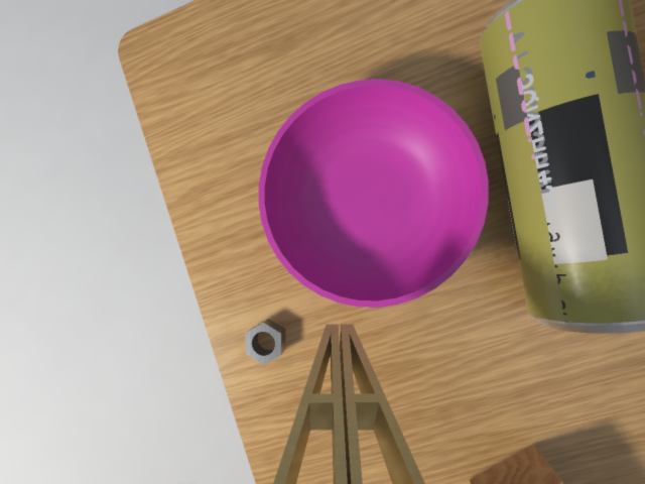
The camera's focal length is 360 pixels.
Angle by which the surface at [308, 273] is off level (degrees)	66 degrees
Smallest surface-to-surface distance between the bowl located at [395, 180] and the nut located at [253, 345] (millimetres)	35 millimeters
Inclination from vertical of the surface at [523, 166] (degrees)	24 degrees
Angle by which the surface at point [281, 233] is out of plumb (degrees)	27 degrees
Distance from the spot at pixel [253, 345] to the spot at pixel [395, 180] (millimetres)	114 millimeters
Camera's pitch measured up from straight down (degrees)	8 degrees
